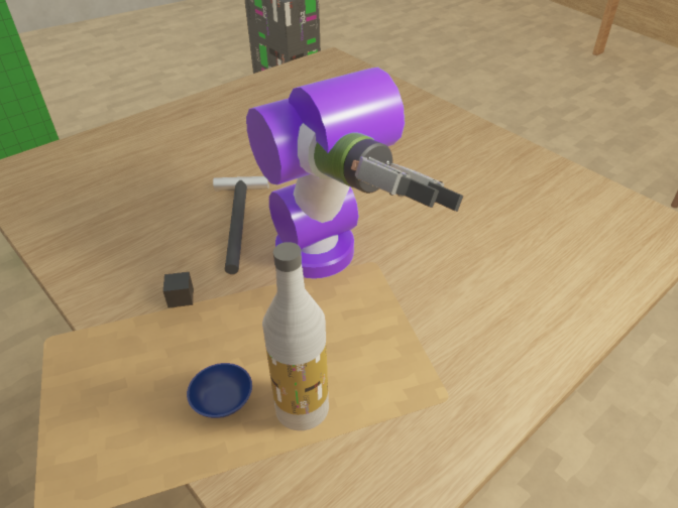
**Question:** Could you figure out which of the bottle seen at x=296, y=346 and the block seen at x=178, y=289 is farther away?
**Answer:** The block.

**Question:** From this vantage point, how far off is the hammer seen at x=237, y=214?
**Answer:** 112.4 centimeters.

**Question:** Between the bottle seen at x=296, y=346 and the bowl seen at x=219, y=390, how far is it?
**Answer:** 23.0 centimeters.

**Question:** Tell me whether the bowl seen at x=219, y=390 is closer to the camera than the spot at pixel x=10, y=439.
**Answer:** Yes.

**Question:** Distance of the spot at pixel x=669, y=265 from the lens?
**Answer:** 103.9 centimeters.

